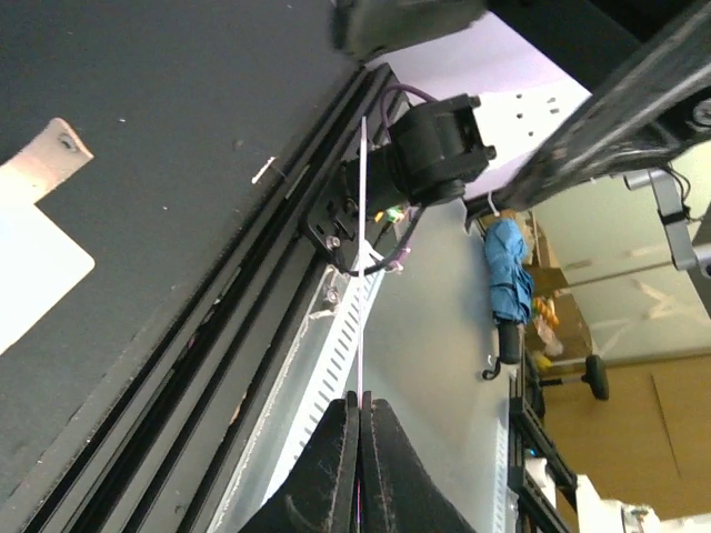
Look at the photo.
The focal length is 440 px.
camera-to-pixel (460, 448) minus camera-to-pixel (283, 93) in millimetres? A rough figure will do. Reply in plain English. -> About 110 millimetres further away.
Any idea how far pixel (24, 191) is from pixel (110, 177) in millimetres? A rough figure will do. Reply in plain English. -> The distance is about 50 millimetres.
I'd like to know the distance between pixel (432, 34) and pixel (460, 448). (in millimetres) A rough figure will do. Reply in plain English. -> Best guess: 521 millimetres.
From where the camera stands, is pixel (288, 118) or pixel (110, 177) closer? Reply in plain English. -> Looks like pixel (110, 177).
